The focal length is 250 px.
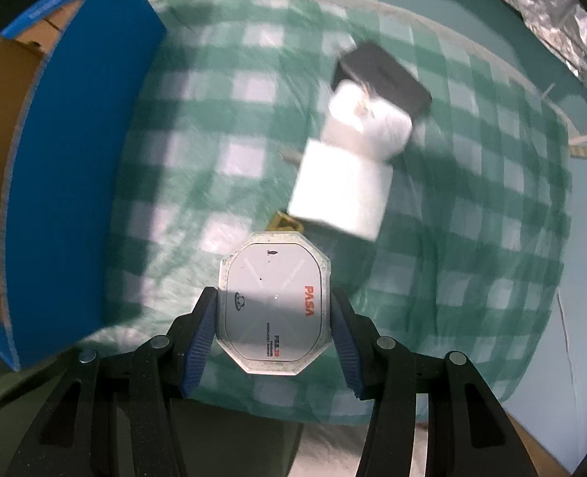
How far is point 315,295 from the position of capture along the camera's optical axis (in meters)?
0.113

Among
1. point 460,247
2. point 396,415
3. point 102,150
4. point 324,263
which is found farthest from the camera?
point 460,247

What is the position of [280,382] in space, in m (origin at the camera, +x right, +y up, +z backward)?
(-0.008, -0.116, -0.181)

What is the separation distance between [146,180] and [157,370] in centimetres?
16.0

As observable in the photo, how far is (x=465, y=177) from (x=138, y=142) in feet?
0.902

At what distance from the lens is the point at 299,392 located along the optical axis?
0.599 ft

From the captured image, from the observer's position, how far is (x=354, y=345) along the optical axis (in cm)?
8.0

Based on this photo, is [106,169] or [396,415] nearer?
[396,415]

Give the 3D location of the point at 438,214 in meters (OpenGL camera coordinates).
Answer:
(0.115, 0.018, -0.178)

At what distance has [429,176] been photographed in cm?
17.6

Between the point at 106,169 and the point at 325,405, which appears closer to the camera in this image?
the point at 106,169

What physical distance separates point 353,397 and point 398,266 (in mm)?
118

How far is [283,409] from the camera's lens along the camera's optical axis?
183mm

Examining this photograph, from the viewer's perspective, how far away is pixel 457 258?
0.180m

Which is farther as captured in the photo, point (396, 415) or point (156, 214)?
point (156, 214)

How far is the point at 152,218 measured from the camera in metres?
0.174

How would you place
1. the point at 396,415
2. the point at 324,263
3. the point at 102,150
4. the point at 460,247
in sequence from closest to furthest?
the point at 396,415 < the point at 324,263 < the point at 102,150 < the point at 460,247

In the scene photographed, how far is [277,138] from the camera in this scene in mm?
173

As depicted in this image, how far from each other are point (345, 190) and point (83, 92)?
0.185 metres

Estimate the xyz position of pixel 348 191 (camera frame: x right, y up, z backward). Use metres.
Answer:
(0.033, 0.028, -0.149)

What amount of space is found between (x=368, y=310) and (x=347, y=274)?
0.033 metres

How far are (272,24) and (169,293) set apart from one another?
0.245m

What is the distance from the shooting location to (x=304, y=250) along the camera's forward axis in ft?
0.389
